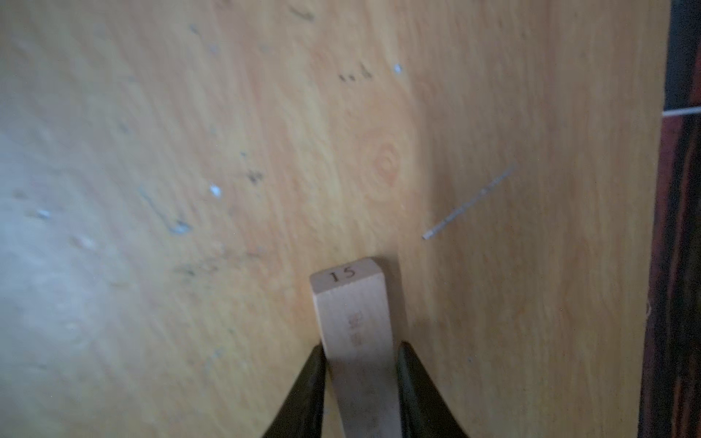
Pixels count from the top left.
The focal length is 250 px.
### the move, not forward, that aims the claw at the pale plank at pixel 350,303 in millimeters? Use a full sentence.
To face the pale plank at pixel 350,303 head-on, the hand should translate 1 millimetre to the left and 28 millimetres up.

### The pale plank at pixel 350,303 — depth in millimeters? Use a full sentence.
The pale plank at pixel 350,303 sits 82 millimetres from the camera.

